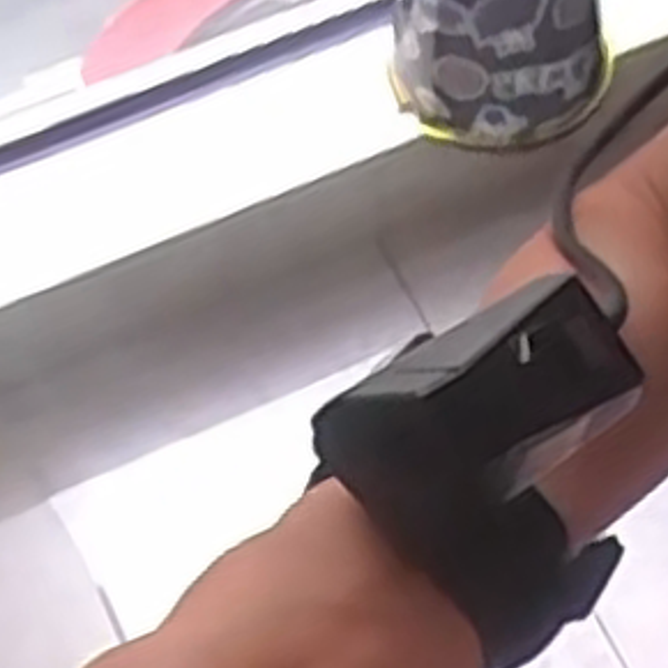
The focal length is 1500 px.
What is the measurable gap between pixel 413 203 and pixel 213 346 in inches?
10.82

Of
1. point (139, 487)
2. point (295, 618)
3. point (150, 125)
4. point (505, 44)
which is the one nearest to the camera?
point (295, 618)

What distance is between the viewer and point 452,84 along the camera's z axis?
1.474 metres

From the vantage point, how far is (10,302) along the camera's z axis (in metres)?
1.501

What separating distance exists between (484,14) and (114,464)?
2.224 feet

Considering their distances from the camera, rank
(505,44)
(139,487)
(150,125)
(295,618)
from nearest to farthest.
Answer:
(295,618)
(505,44)
(150,125)
(139,487)

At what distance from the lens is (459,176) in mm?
1681

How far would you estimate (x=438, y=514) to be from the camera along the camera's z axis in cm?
27.8

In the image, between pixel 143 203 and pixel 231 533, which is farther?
pixel 231 533

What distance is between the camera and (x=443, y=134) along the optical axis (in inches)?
60.64

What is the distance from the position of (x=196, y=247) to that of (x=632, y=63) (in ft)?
1.639

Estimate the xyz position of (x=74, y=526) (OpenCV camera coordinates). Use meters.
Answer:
(-0.295, 0.220, 1.731)

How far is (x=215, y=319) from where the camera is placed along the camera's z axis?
1.671m

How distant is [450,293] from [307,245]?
7.59 inches

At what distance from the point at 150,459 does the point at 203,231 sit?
339 millimetres

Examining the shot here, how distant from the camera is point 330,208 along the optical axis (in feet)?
5.247

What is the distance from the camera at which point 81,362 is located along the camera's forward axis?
5.325 ft

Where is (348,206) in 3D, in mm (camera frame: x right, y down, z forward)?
(17, -136, 1617)

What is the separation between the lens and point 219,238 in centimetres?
155.1

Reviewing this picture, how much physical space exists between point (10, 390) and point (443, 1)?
602mm

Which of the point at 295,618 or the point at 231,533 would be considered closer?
the point at 295,618

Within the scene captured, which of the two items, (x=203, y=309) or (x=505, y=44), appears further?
(x=203, y=309)

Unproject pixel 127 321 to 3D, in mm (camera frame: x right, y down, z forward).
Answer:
(-216, -12, 1605)
